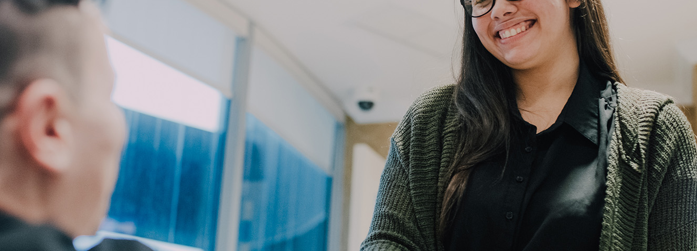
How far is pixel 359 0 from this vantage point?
4315 millimetres

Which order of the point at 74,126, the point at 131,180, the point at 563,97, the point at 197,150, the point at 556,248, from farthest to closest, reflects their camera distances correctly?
the point at 197,150 → the point at 131,180 → the point at 563,97 → the point at 556,248 → the point at 74,126

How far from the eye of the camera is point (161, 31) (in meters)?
3.86

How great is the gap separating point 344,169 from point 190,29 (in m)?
2.53

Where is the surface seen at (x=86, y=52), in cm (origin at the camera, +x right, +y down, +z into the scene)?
(-16, -5, 42)

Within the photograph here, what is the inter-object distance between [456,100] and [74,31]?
3.13 ft

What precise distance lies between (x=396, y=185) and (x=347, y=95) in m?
4.77

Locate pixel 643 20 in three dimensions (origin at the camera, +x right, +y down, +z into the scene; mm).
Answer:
(1824, -653, 4447)

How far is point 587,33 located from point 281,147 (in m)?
3.99

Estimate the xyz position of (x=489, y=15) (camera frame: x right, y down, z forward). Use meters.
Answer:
(0.26, -0.20, 1.29)

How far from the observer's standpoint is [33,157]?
38cm

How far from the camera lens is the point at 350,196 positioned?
6.12 m

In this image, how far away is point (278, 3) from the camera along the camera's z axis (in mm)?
4388

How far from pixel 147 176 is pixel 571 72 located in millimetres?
2805

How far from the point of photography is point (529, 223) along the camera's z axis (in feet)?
3.72

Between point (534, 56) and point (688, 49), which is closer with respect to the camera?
point (534, 56)

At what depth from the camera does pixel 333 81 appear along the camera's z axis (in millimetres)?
5722

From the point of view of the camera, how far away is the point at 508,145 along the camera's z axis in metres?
1.21

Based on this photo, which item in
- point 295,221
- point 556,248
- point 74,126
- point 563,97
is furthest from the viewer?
point 295,221

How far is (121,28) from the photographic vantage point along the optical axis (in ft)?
11.6

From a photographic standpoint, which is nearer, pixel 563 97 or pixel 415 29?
pixel 563 97

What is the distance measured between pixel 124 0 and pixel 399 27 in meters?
1.85

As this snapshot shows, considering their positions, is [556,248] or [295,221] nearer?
[556,248]
